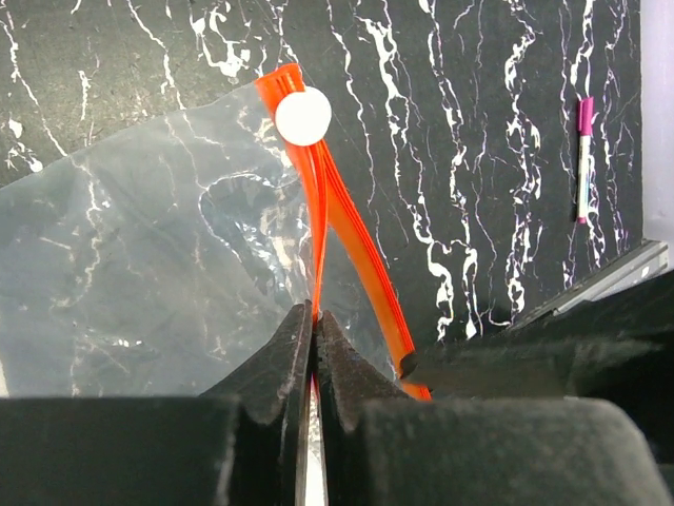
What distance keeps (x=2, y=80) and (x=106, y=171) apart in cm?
6.8

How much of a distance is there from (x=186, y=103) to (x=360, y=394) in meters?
0.262

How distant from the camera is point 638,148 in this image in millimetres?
601

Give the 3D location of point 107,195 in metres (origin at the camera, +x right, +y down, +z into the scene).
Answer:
(-0.140, -0.035, 0.271)

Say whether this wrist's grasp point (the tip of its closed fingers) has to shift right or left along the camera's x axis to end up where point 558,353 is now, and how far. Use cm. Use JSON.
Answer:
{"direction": "right", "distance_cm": 7.6}

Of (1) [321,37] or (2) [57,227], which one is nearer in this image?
(2) [57,227]

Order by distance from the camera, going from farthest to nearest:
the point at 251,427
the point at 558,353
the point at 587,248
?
1. the point at 587,248
2. the point at 558,353
3. the point at 251,427

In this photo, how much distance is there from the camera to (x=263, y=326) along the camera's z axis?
34.4cm

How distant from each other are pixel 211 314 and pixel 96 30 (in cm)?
19.0

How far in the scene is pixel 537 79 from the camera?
0.472 metres

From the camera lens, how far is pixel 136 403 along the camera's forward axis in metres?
0.033

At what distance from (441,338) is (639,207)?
38.3cm

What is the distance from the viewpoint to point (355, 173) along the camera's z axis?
0.368 m

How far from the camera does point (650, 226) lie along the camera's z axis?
66.6cm

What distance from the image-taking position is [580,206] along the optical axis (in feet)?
1.783

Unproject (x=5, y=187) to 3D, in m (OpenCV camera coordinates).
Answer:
(-0.183, -0.036, 0.242)

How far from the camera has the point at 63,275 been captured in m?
0.265

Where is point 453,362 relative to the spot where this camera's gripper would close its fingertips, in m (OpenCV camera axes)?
(0.046, 0.016, 0.003)

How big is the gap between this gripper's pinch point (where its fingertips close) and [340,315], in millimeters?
236

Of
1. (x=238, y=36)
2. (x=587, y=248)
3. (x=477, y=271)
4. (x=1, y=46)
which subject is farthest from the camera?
(x=587, y=248)

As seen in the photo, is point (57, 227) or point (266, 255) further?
point (266, 255)

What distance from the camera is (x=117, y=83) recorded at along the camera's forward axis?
26.5cm

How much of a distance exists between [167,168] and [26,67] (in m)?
0.090

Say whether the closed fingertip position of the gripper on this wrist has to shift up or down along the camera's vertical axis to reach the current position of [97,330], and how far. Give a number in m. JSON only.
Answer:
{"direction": "down", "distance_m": 0.029}

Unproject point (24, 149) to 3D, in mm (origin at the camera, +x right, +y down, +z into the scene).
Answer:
(-174, -58, 244)

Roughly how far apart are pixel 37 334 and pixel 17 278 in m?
0.035

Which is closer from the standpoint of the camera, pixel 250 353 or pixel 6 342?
pixel 6 342
